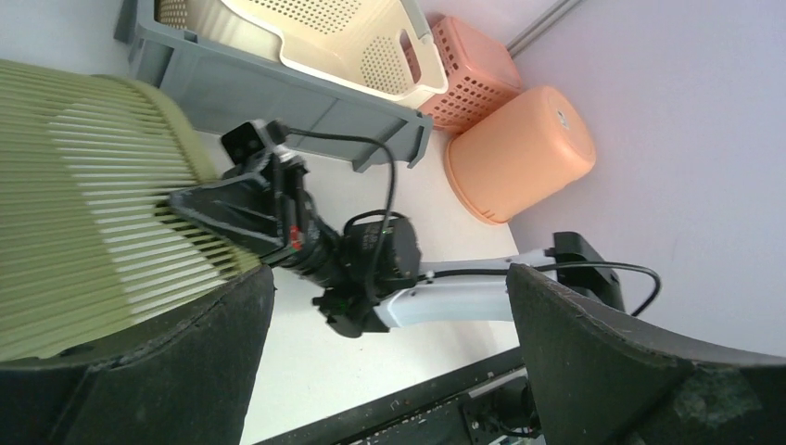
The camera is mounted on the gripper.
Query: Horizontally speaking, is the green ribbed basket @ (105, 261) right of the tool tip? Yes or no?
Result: no
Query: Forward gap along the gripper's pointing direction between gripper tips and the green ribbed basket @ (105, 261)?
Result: 32 mm
